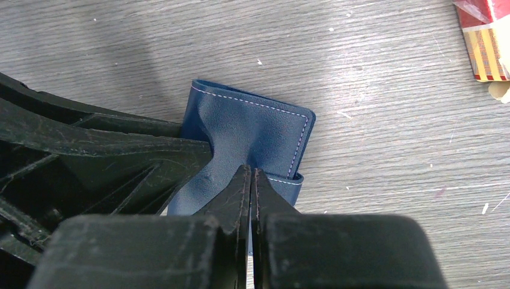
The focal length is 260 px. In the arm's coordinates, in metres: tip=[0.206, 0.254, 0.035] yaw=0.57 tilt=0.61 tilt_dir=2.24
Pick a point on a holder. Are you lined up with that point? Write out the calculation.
Holder: at (246, 123)
Going straight down, the gripper lands at: (254, 159)
Error right in the image ≈ -0.003 m
Error up in the image ≈ 0.028 m
Image right, in the arm's axes = (cos(yaw), sin(yaw)) = (cos(0.57), sin(0.57)) = (0.842, 0.540)
Image up, in the arm's axes = (-sin(yaw), cos(yaw)) = (-0.540, 0.842)
Move = error right × image right + error up × image up = -0.003 × (0.842, 0.540) + 0.028 × (-0.540, 0.842) = (-0.018, 0.022) m
New position = tip + move = (0.206, 0.254) + (-0.018, 0.022) = (0.188, 0.276) m
Length of the move = √((-0.018)² + 0.022²) = 0.028 m
Lined up (within 0.02 m)? 0.028 ≥ 0.02, so no
